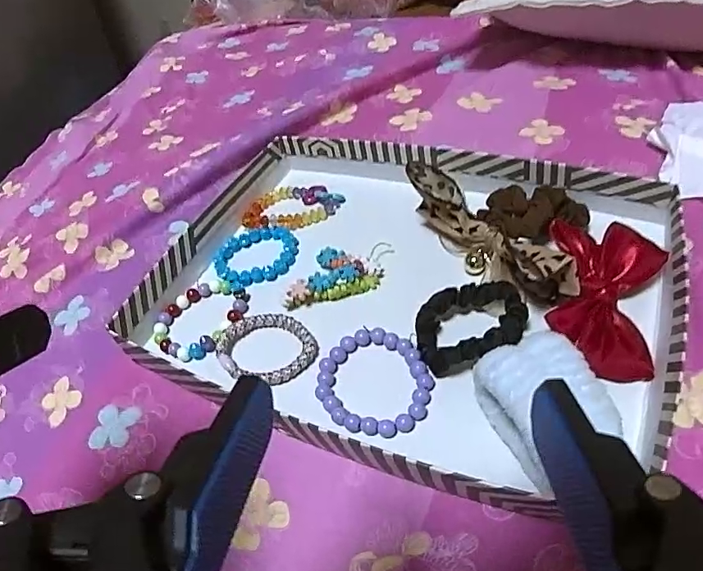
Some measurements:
### If you stretched a string from the red bow at <601, 299> straight to the striped-rim tray at <677, 335>, how long would it be?
5.0 cm

### Farther one, the red bow at <601, 299> or point <58, 75>?
point <58, 75>

### What depth would a depth sensor at the camera report for point <265, 175>?
42.4 cm

### Quick one: depth of the striped-rim tray at <677, 335>?
22.1 cm

